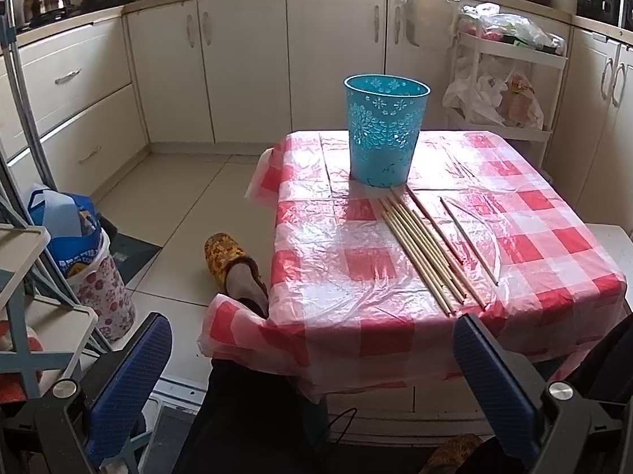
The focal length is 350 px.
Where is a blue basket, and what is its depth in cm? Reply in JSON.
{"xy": [386, 106], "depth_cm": 46.9}
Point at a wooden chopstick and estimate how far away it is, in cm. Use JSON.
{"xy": [461, 229], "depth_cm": 46.3}
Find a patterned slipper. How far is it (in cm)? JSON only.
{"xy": [449, 457], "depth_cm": 47.7}
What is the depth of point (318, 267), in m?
0.408
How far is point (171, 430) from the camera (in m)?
0.616
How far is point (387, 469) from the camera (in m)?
0.546
